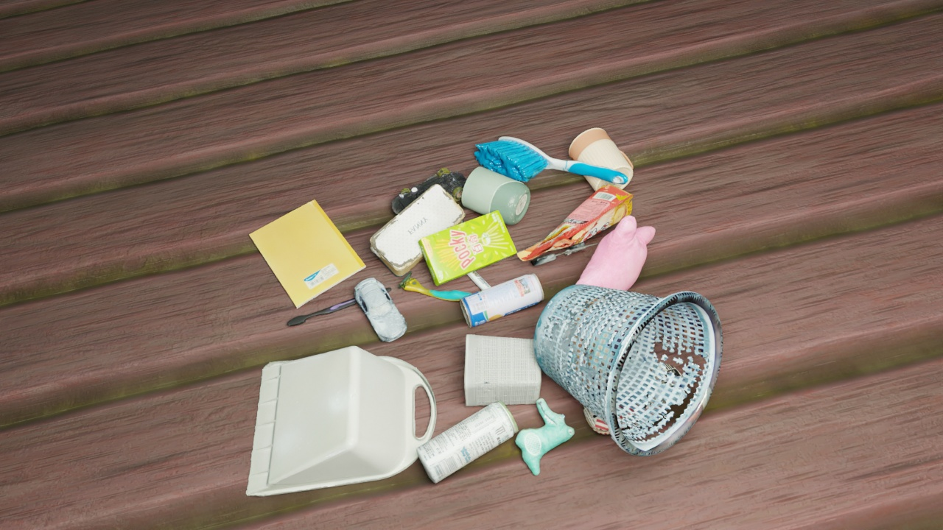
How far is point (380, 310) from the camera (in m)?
1.139
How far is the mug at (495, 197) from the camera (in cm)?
126.2
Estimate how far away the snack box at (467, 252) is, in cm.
118.0
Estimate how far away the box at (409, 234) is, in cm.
121.4
